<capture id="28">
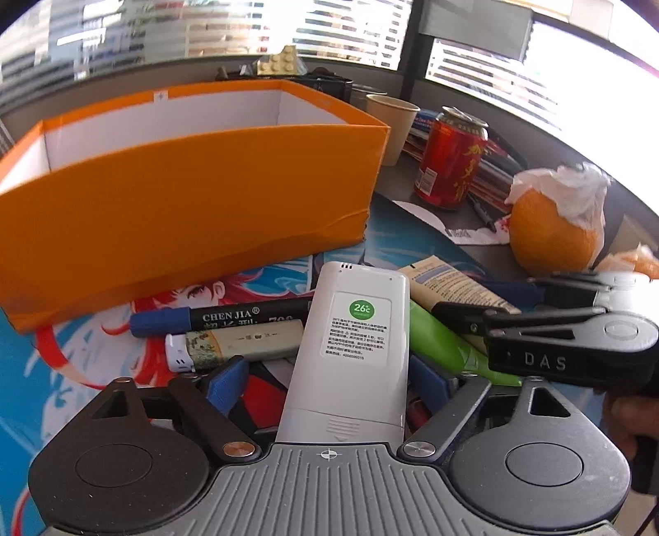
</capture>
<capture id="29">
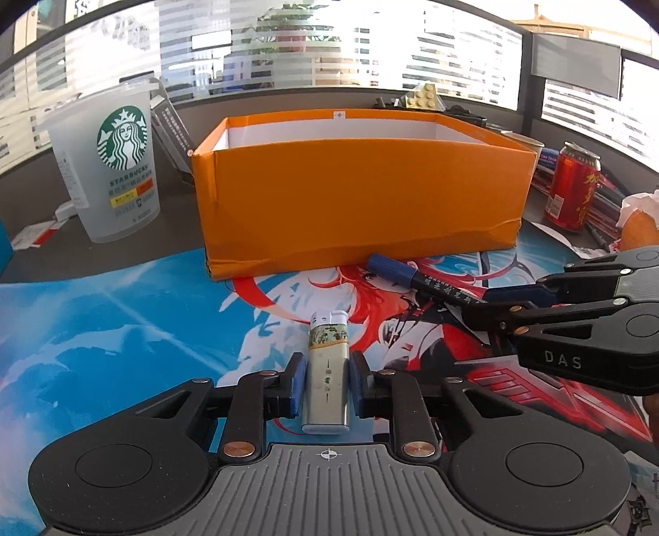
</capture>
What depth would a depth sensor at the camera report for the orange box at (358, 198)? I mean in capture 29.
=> The picture puts the orange box at (358, 198) at a depth of 0.212 m.
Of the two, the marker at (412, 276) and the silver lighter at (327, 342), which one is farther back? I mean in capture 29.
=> Of the marker at (412, 276) and the silver lighter at (327, 342), the more remote from the camera is the marker.
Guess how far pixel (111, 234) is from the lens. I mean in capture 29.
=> The camera depth at pixel (111, 234) is 0.299 m.
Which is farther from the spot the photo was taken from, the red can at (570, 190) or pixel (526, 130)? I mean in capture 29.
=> Seen from the camera, of the red can at (570, 190) and pixel (526, 130) the further one is pixel (526, 130).
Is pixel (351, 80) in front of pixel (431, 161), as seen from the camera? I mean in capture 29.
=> No
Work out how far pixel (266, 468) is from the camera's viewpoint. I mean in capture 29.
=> From the lens, pixel (266, 468) is about 0.054 m away.
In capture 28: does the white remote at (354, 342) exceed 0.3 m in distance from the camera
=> No
